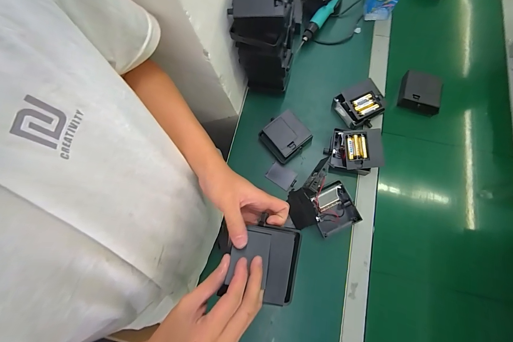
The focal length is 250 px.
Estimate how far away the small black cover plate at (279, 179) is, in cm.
56.8
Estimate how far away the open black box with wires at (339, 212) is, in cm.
52.0
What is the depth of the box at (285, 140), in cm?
57.2
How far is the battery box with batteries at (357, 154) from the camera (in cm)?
55.1
